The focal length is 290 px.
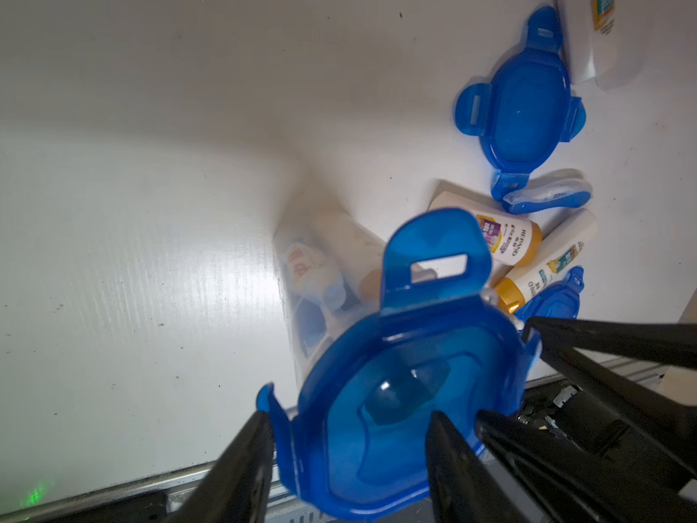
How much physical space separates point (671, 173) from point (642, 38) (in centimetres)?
16.4

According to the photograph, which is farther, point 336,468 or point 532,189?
point 532,189

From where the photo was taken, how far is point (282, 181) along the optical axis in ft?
0.630

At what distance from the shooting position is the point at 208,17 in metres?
0.151

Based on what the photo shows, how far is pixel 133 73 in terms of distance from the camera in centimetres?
14.9

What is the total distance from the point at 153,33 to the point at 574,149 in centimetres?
33.0

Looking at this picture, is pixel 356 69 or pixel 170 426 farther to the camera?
pixel 170 426

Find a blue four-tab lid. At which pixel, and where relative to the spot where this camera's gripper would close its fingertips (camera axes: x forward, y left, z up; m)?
[412, 344], offset (-0.003, -0.020, 0.026)

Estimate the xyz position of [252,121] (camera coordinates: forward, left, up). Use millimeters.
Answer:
(174, 57, 78)

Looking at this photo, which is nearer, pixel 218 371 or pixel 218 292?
pixel 218 292

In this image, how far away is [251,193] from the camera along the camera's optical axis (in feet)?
0.618

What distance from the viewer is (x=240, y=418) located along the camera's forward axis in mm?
249

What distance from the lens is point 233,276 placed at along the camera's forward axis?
204mm

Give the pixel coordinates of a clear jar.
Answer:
(317, 290)

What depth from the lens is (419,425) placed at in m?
0.105

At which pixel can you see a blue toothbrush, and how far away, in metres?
[541, 202], 0.258 metres

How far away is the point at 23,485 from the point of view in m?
0.207

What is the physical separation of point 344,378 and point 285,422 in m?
0.025

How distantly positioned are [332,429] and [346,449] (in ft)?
0.035

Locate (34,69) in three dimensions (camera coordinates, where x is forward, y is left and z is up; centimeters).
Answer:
(13.7, 14.8, 8.5)
